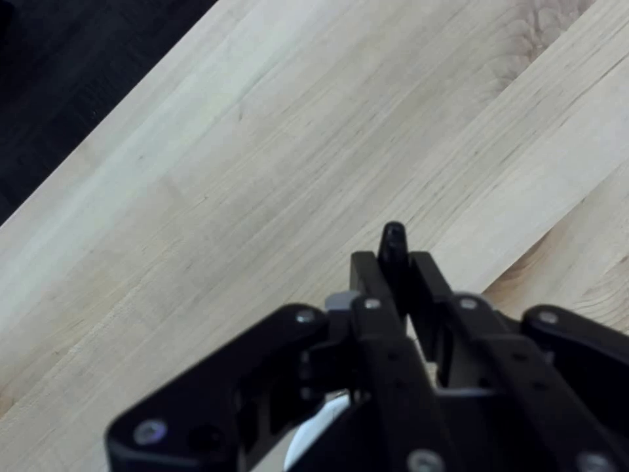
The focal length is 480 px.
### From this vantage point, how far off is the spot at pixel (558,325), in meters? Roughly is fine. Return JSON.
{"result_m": 0.12}

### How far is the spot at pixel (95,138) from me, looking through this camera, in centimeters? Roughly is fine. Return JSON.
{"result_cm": 36}

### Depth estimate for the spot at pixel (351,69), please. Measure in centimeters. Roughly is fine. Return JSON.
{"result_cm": 33}

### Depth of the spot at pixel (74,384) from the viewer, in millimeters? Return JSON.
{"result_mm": 346}

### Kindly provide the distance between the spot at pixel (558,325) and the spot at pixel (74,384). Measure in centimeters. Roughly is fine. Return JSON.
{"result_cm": 34}

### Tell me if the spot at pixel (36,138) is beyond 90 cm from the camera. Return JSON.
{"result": true}

